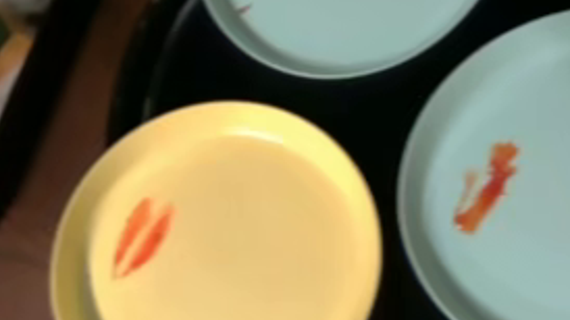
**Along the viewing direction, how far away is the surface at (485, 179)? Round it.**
14 inches

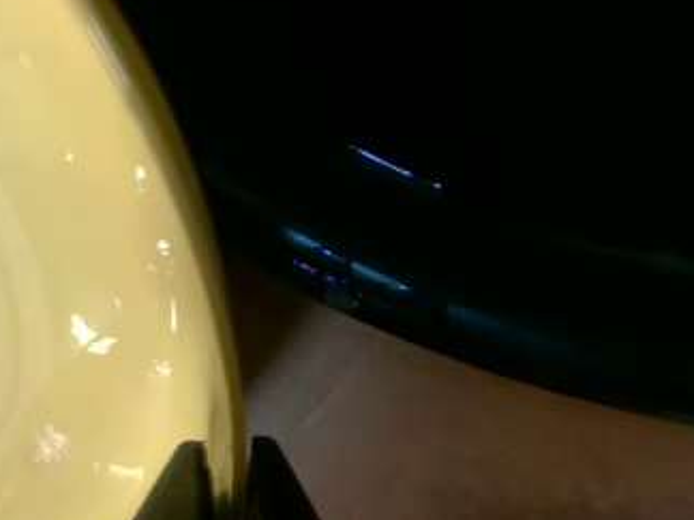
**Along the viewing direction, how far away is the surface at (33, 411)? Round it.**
5 inches

